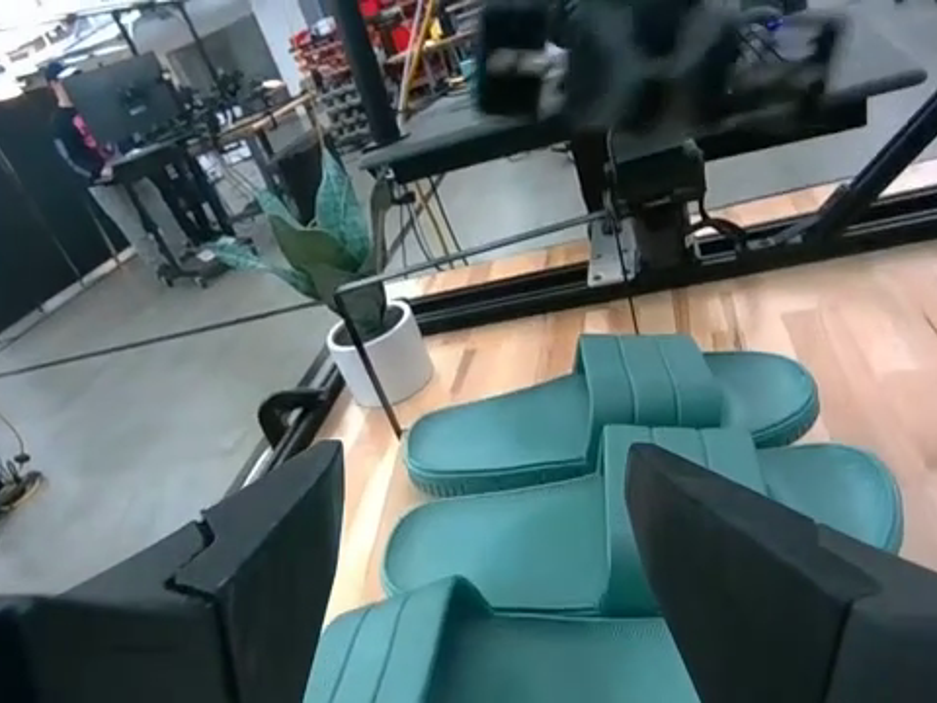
the slides at (533, 543) left/right from fingers ... right 0.056 metres
the slides at (533, 543) depth along approach from the fingertips ... 0.244 metres
